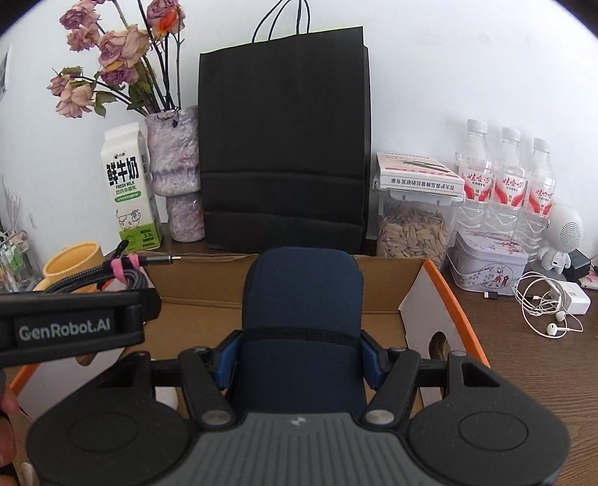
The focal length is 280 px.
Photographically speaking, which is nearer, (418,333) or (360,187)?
(418,333)

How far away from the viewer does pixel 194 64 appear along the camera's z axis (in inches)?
15.44

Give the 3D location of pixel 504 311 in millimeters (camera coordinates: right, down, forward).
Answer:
(262, 54, 283)

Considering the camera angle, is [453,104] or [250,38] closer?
[453,104]

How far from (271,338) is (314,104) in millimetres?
306

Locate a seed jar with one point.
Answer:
(411, 232)

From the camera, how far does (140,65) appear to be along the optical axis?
278 mm

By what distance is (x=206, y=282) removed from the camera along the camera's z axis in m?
0.299

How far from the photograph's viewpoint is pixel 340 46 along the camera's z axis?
0.821 ft

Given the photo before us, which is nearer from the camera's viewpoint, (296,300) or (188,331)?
(296,300)

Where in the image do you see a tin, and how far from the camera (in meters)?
(490, 261), 0.300 meters

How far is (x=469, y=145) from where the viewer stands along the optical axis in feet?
1.084

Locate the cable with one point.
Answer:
(93, 279)

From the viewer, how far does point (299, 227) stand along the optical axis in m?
0.391

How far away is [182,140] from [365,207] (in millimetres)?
301

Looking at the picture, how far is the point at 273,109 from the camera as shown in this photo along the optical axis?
0.324 metres

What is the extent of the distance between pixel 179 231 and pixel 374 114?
0.391m

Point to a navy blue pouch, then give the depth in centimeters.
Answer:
[302,292], 11.4 centimeters

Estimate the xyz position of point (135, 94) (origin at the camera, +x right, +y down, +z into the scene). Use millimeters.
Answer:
(-282, -302, 345)

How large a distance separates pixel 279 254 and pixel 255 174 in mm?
290

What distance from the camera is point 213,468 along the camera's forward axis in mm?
39
